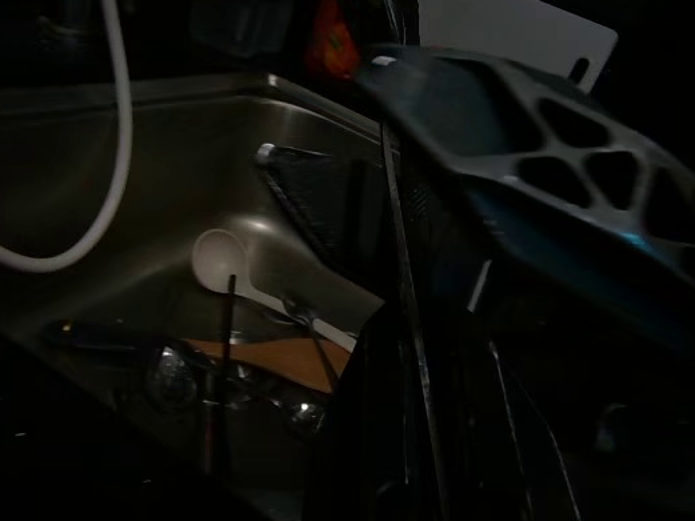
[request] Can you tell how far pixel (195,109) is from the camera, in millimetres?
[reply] Approximately 562 millimetres
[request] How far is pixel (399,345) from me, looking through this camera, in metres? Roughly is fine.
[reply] Approximately 0.09 metres
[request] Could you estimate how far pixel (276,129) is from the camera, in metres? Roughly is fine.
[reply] Approximately 0.67 metres
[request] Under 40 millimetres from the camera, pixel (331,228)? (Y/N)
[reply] N
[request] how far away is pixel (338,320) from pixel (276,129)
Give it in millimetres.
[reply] Approximately 242 millimetres
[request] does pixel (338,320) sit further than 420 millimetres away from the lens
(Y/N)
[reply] Y
